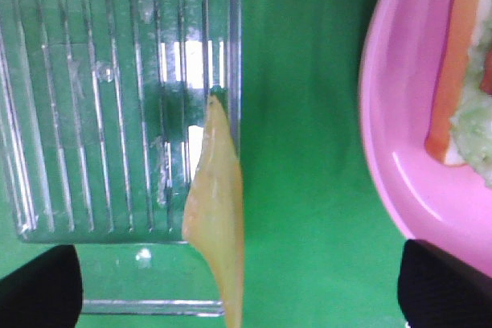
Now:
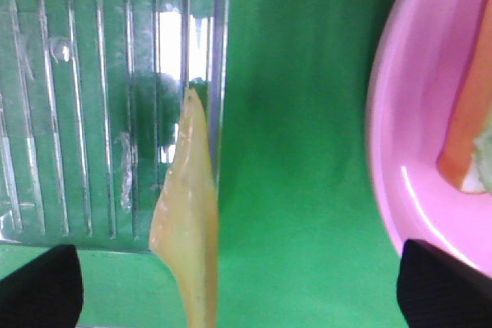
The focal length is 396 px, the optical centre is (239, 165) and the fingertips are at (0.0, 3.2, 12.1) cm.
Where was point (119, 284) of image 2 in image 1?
[158, 268]
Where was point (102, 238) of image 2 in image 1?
[142, 231]
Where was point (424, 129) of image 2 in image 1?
[410, 117]
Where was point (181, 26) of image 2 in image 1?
[202, 45]
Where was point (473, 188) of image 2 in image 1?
[454, 161]
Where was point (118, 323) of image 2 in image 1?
[161, 297]
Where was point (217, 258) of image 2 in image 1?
[243, 241]
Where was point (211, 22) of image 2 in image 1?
[226, 39]
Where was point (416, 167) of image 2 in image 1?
[407, 151]
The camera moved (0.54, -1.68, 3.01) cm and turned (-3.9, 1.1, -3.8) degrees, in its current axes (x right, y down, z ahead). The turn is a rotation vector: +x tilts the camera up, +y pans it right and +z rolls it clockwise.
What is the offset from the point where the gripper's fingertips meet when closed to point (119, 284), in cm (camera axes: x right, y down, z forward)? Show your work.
In image 1: (158, 268)
Lens distortion: small
With the camera's turn undone = (158, 268) rotated by (3.9, -1.1, 3.8) degrees = (146, 234)
Parallax in y = 234 - 284 = -50 px
Pixels from centre = 234 - 165 = 69 px
Depth = (focal length × move down - pixels from centre × move ahead) / parallax = (396 × (-1.68) - 69 × 3.01) / (-50) = (-665.28 - 207.69) / (-50) = -872.97 / (-50) = 17.5 cm
Right of the camera = (x - centre x) × depth / focal length = (119 - 239) × 17.5 / 396 = -5.3 cm
Down from the camera = (y - centre y) × depth / focal length = (284 - 165) × 17.5 / 396 = 5.3 cm
From the fingertips = (right, down, depth) - fingertips = (-5.3, 5.3, 17.5) - (0.0, 3.2, 12.1) = (-5.3, 2.1, 5.4) cm
Would closing now pinch that exact spot? no
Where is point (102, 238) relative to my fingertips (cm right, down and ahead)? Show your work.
In image 1: (142, 231)
Lens distortion: small
With the camera's turn undone = (142, 231) rotated by (3.9, -1.1, 3.8) degrees = (131, 197)
Parallax in y = 197 - 238 = -41 px
Pixels from centre = 197 - 165 = 32 px
Depth = (focal length × move down - pixels from centre × move ahead) / parallax = (396 × (-1.68) - 32 × 3.01) / (-41) = (-665.28 - 96.32) / (-41) = -761.6 / (-41) = 18.6 cm
Right of the camera = (x - centre x) × depth / focal length = (102 - 239) × 18.6 / 396 = -6.4 cm
Down from the camera = (y - centre y) × depth / focal length = (238 - 165) × 18.6 / 396 = 3.4 cm
From the fingertips = (right, down, depth) - fingertips = (-6.4, 3.4, 18.6) - (0.0, 3.2, 12.1) = (-6.4, 0.2, 6.5) cm
Would closing now pinch that exact spot? no
